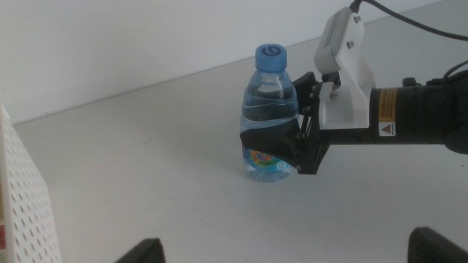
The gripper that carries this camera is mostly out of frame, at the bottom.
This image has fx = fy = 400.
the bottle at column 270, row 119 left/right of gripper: left
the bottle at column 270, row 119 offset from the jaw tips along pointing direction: 295 millimetres
